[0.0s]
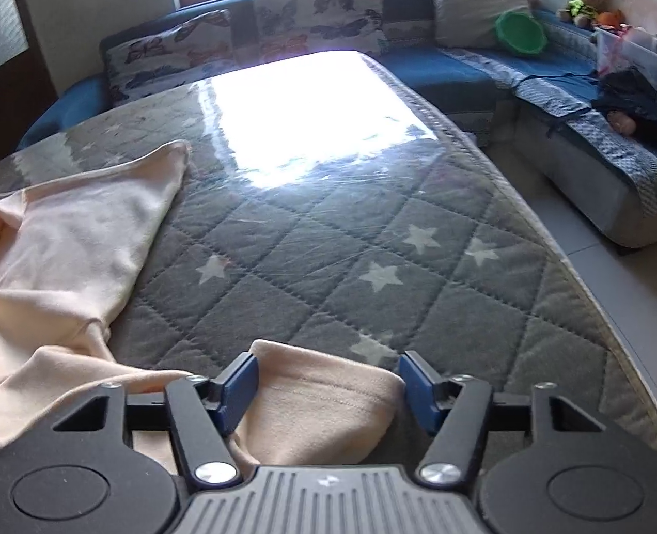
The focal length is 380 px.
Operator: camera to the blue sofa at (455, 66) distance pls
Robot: 138.3 centimeters.
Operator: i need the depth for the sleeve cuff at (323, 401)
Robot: 12.8 centimeters.
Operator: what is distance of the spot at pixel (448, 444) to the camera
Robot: 6.5 centimeters.
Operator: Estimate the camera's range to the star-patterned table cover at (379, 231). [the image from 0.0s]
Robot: 23.1 centimeters.
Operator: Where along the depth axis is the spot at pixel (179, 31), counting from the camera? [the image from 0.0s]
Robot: 137.2 centimeters.
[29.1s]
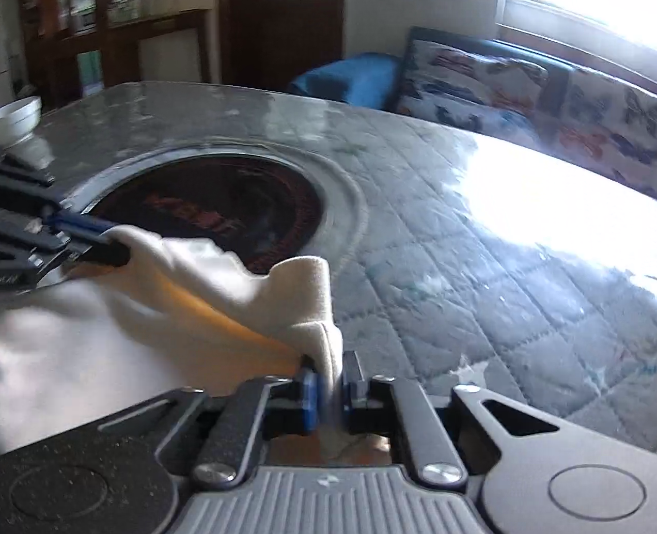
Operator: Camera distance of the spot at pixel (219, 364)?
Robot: 16.9 centimeters.
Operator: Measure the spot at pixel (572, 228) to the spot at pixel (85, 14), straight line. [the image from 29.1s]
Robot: 485.3 centimeters.
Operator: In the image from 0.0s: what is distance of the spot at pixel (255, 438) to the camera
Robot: 12.3 centimeters.
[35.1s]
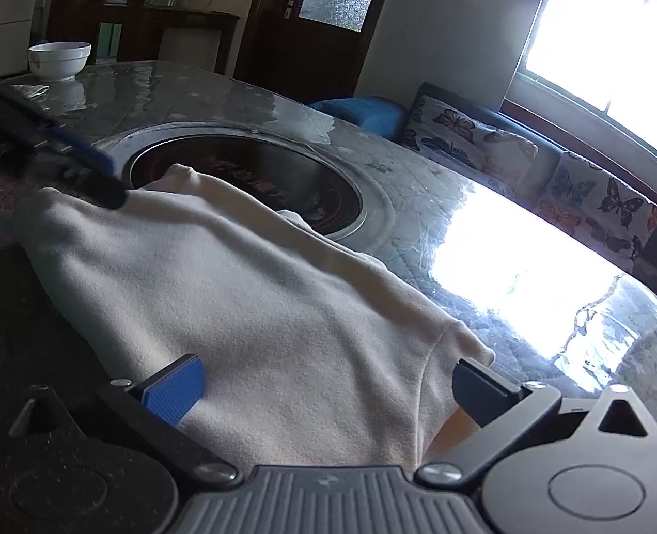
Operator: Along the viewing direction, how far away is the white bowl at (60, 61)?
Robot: 46.2 centimeters.
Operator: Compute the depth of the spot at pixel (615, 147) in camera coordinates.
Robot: 186.7 centimeters.
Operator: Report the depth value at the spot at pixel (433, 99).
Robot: 165.1 centimeters.
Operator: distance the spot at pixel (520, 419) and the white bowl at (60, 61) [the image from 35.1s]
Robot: 74.2 centimeters.
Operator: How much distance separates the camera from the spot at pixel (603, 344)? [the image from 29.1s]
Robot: 20.6 centimeters.
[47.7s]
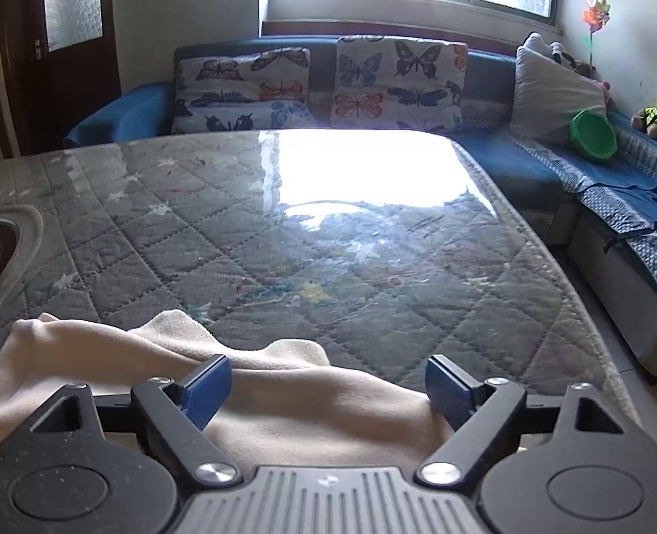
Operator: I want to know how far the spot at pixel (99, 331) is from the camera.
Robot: 17.9 centimeters.
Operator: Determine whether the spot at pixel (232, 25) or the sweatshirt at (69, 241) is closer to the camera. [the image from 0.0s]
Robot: The sweatshirt at (69, 241).
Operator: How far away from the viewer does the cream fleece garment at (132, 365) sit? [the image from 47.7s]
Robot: 16.9 centimeters.
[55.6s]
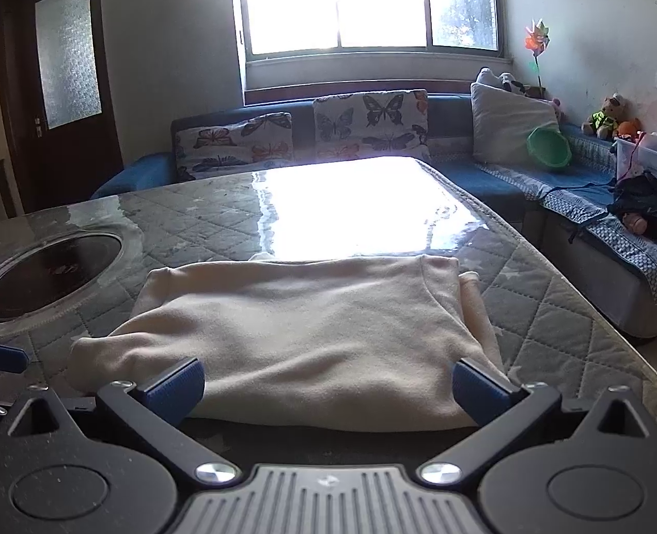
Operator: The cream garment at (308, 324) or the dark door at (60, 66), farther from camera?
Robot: The dark door.
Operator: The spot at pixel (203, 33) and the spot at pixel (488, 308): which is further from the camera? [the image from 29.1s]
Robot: The spot at pixel (203, 33).
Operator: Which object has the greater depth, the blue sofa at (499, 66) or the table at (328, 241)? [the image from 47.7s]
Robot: The blue sofa.
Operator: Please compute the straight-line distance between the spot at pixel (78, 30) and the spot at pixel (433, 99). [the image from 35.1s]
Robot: 356.7 centimeters.
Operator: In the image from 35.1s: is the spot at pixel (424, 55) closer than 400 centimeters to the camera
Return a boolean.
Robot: True
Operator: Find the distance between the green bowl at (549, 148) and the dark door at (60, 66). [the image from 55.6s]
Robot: 305.9 centimeters.
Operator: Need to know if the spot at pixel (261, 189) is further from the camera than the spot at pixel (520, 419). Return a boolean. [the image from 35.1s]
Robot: True
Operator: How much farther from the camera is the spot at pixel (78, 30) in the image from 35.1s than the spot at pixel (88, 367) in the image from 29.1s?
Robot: 252.6 centimeters.
